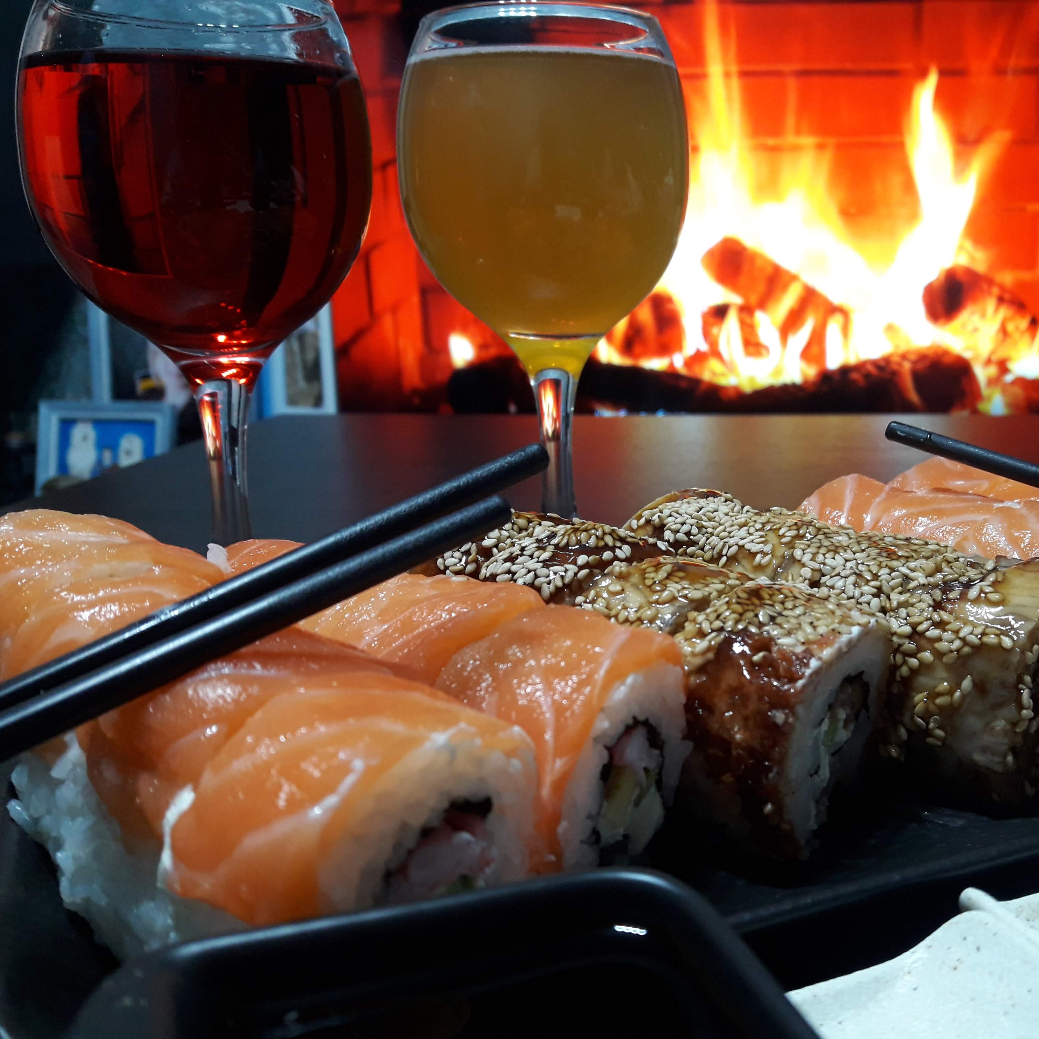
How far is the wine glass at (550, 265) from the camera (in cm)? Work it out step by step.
Edge pixels: (543, 3), (543, 511)
Physical size ≈ 14.2 cm
Size in the image = 511 - 3 = 508 px
Focal length ≈ 1120 px
Distance = focal length * physical size / size in the image = 1120 * 14.2 / 508 = 31.3 cm
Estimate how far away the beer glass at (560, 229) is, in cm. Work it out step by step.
Edge pixels: (557, 3), (553, 513)
Physical size ≈ 14.3 cm
Size in the image = sqrt((557 - 553)^2 + (513 - 3)^2) = 510 px
Distance = focal length * physical size / size in the image = 1120 * 14.3 / 510 = 31.4 cm
